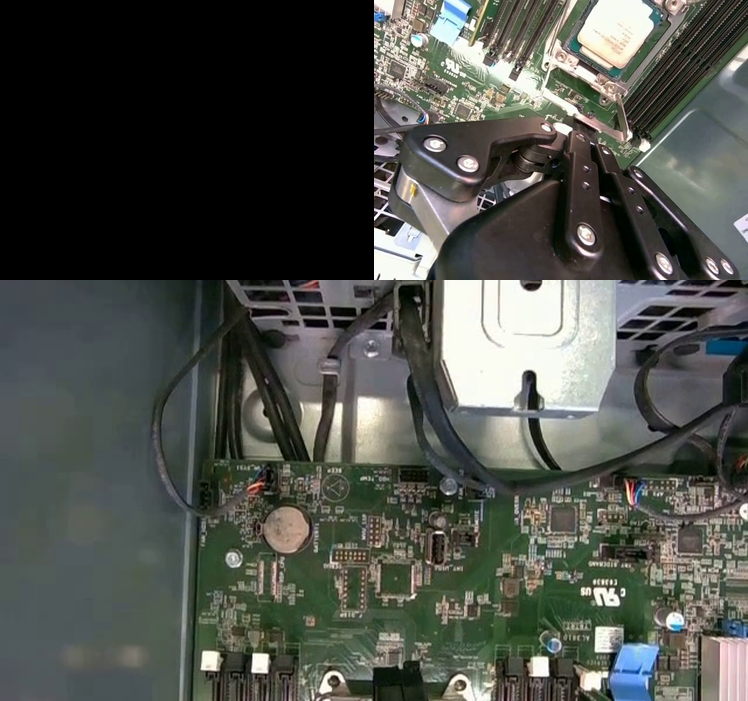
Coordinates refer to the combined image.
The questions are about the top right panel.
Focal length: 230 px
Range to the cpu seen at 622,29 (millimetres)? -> About 161 millimetres.
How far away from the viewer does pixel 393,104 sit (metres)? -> About 0.216 metres.
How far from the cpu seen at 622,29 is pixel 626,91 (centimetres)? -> About 4.9 centimetres.
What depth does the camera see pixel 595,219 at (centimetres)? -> About 7.0 centimetres.
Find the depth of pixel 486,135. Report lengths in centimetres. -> About 8.7 centimetres.
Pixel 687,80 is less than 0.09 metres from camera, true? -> No.
